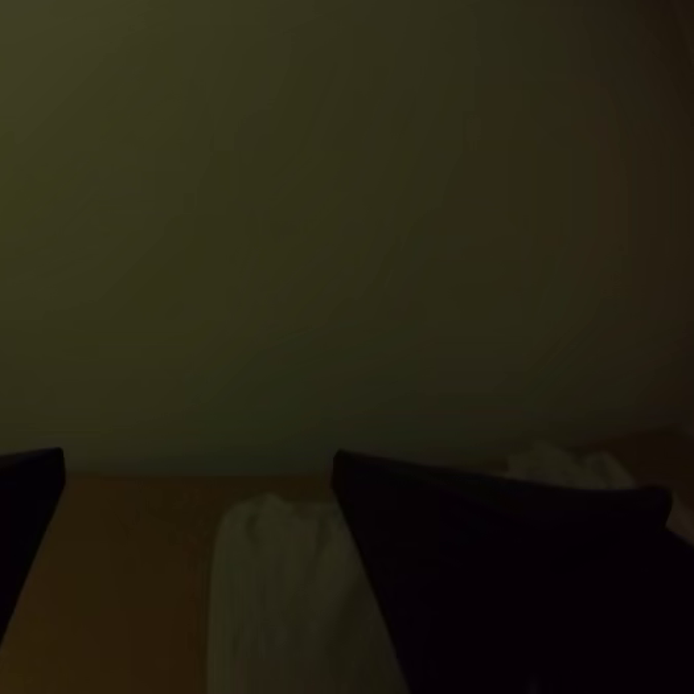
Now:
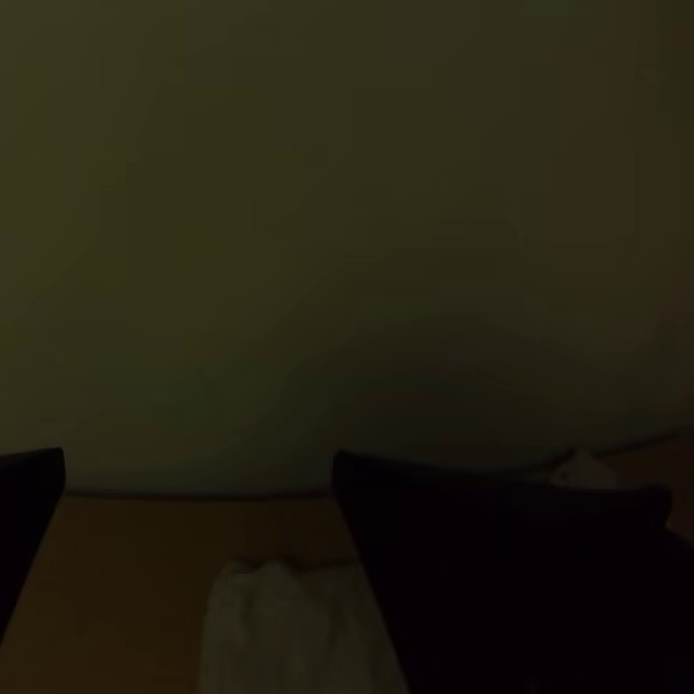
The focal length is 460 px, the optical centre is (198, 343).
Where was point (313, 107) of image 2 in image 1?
[275, 169]
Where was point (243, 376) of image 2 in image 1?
[240, 356]
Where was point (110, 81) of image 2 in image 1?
[152, 154]
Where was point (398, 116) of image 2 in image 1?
[330, 171]
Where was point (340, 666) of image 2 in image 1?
[329, 557]
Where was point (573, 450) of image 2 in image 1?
[532, 434]
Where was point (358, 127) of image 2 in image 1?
[304, 180]
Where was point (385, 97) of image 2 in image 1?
[320, 159]
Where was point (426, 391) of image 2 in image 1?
[381, 372]
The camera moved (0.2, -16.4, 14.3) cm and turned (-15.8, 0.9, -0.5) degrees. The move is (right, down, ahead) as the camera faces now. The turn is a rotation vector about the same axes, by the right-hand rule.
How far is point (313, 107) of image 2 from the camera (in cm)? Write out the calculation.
In image 1: (275, 169)
Lens distortion: too large to triangulate
Depth by eye ≈ 28.7 cm
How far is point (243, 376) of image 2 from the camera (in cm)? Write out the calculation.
In image 1: (240, 356)
Lens distortion: small
Corrected for the turn = (240, 356) rotated by (15.8, -0.9, 0.5) degrees = (234, 227)
Shift in y = 227 - 376 = -149 px
Pixels from centre = 227 - 343 = -116 px
Depth = (focal length * move down - pixels from centre * move ahead) / shift = (460 * (-16.4) - (-116) * 14.3) / (-149) = (-7544 - (-1658.8)) / (-149) = -5885.2 / (-149) = 39.5 cm
